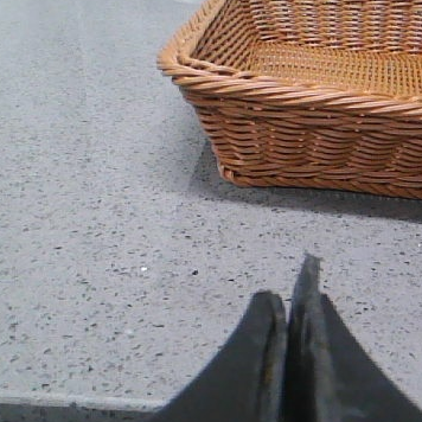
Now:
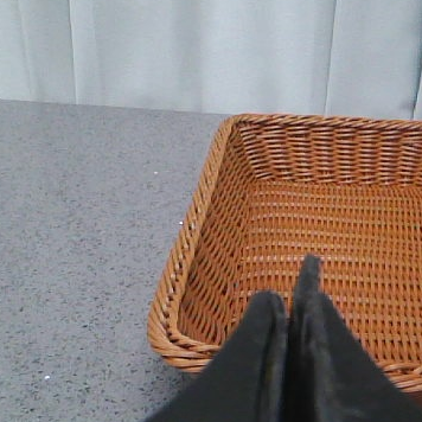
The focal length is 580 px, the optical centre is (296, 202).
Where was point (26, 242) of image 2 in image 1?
[22, 69]
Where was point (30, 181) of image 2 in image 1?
[26, 33]
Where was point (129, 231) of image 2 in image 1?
[130, 70]
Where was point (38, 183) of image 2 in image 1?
[34, 35]
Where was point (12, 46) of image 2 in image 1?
out of view
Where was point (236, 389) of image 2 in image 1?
on the gripper
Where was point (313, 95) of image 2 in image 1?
out of view
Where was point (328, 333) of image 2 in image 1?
on the gripper
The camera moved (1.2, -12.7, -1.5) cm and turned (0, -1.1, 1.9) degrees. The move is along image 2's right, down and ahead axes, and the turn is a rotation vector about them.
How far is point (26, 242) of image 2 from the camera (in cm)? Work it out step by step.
Match in image 1: (22, 69)
Lens distortion: small
Without the rotation = (22, 69) rotated by (0, 1.1, -1.9) degrees = (31, 79)
Parallax in y = 79 - 242 = -163 px
Pixels from centre = 79 - 202 = -123 px
Depth = (focal length * move down - pixels from centre * move ahead) / parallax = (580 * (-12.7) - (-123) * (-1.5)) / (-163) = (-7366 - 184.5) / (-163) = -7550.5 / (-163) = 46.3 cm
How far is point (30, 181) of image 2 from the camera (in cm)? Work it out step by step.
Match in image 1: (26, 33)
Lens distortion: small
Without the rotation = (26, 33) rotated by (0, 1.1, -1.9) degrees = (34, 43)
Parallax in y = 43 - 181 = -138 px
Pixels from centre = 43 - 202 = -159 px
Depth = (focal length * move down - pixels from centre * move ahead) / parallax = (580 * (-12.7) - (-159) * (-1.5)) / (-138) = (-7366 - 238.5) / (-138) = -7604.5 / (-138) = 55.1 cm
